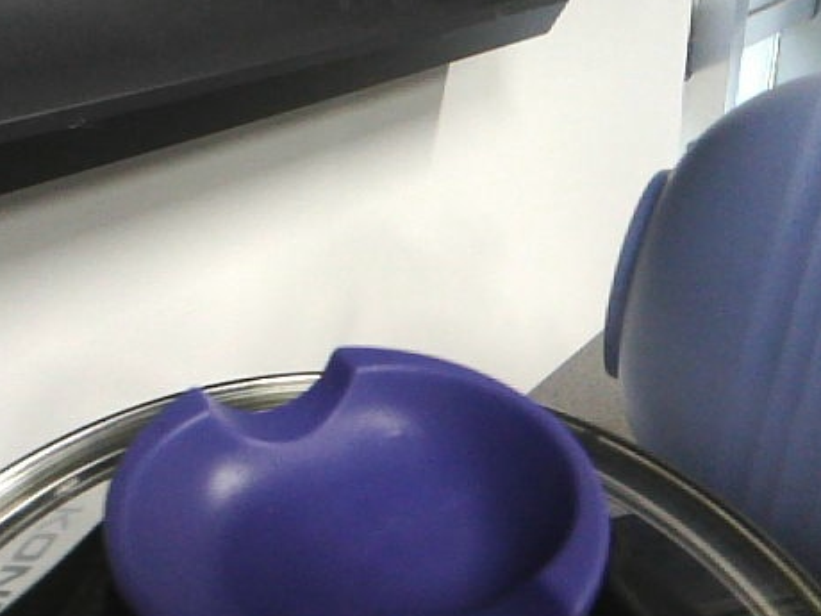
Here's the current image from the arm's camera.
| forward fingertip travel left to the lighter blue bowl at x=782, y=320 | 10 cm |
| the lighter blue bowl at x=782, y=320 lateral offset relative to the gripper | 10 cm to the right |
